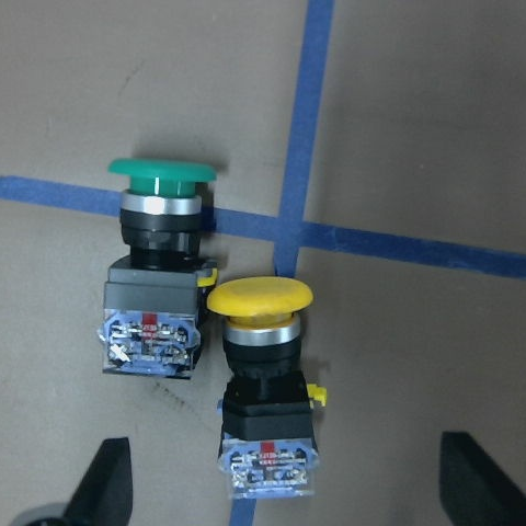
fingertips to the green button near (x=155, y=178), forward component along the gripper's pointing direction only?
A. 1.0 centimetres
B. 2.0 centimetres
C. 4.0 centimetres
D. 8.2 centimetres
B. 2.0 centimetres

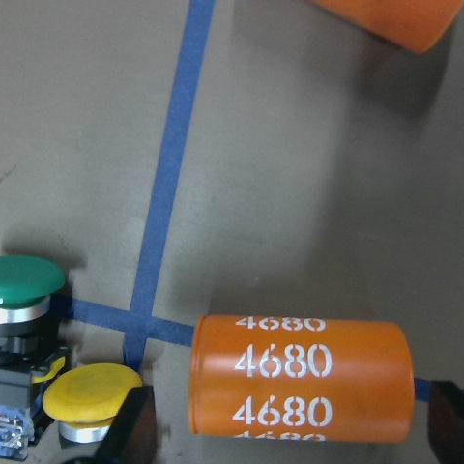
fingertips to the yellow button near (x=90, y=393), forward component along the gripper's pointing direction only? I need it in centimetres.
1.6 centimetres

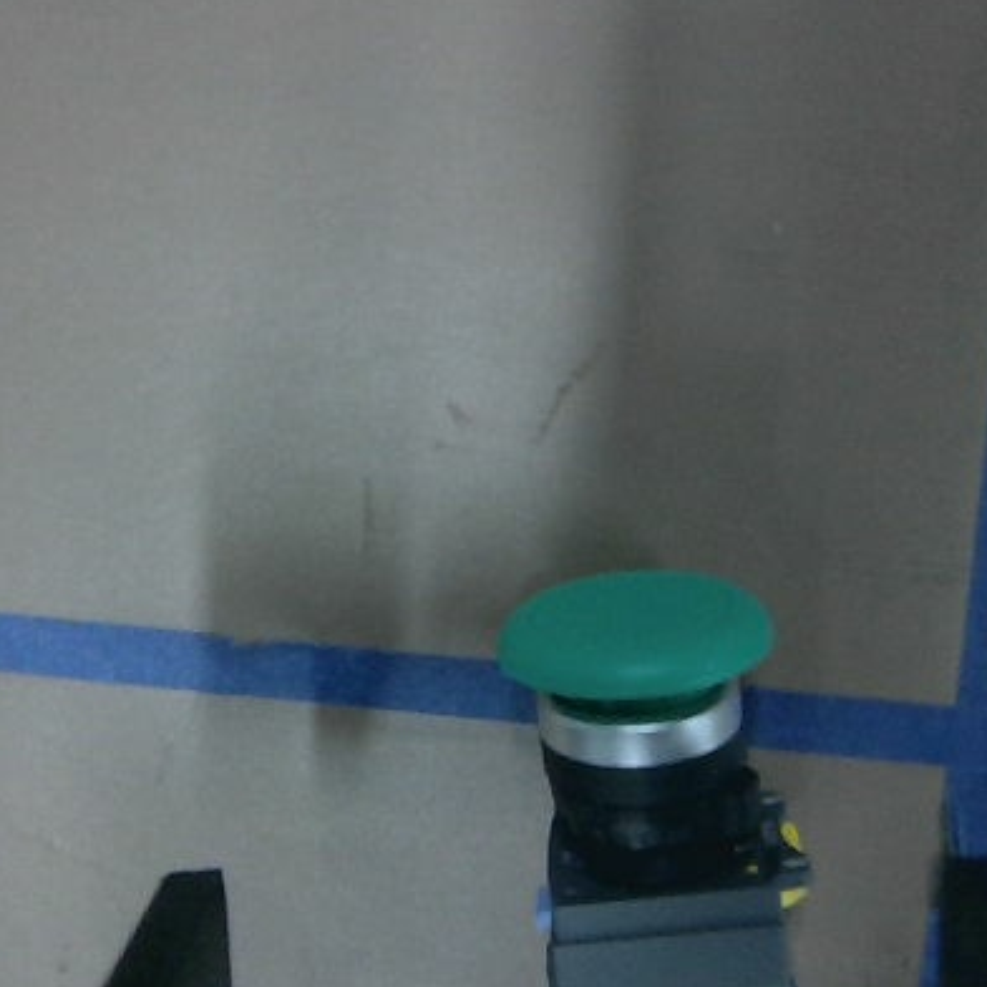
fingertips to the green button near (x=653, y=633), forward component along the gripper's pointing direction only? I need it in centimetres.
0.9 centimetres

